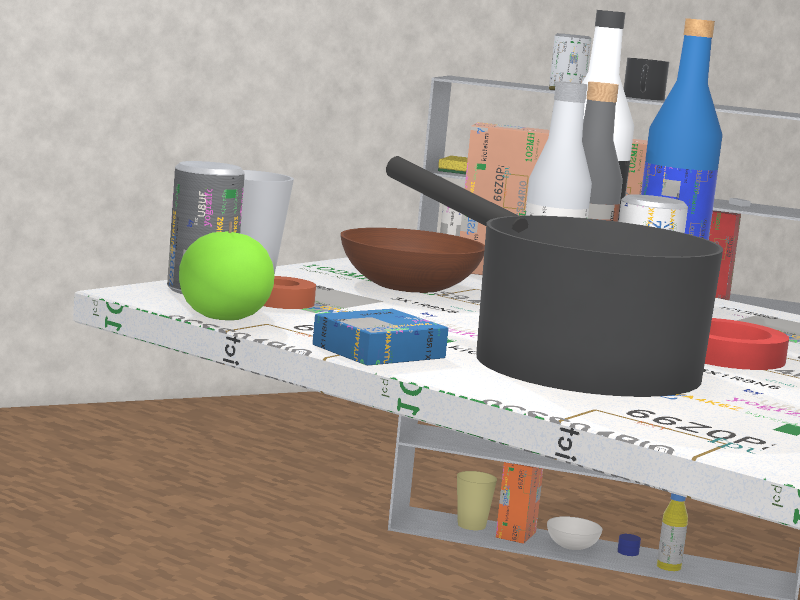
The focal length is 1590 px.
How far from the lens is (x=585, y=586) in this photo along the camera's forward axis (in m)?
3.13

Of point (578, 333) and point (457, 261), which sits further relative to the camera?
point (457, 261)

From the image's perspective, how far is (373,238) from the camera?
5.609 feet

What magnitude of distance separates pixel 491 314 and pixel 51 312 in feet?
9.30

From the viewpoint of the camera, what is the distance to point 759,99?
503.1 centimetres

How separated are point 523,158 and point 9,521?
1815 mm

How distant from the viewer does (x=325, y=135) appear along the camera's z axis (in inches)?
168.32

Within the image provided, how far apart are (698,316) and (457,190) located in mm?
277

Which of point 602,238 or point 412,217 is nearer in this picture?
point 602,238

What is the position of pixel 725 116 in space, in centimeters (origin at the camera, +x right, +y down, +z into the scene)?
(101.9, -57.4, 497.4)

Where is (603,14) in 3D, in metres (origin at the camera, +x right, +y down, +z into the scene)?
(0.209, -0.294, 1.634)

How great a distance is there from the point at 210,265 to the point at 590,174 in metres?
0.40

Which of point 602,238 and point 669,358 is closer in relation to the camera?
point 669,358

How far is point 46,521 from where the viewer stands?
3206mm

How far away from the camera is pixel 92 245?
4007 mm

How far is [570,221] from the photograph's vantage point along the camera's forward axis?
1.44 m

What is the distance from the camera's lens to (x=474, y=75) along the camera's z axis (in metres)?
4.47

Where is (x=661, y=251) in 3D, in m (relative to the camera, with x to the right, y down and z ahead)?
(0.234, -0.043, 1.421)

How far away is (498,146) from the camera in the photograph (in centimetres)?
174.1

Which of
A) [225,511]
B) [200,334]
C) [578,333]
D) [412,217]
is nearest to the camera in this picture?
[578,333]

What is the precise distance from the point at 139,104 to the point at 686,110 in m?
2.56

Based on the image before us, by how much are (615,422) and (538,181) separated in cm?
37.3

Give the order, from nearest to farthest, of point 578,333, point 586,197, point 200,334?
point 578,333 → point 200,334 → point 586,197
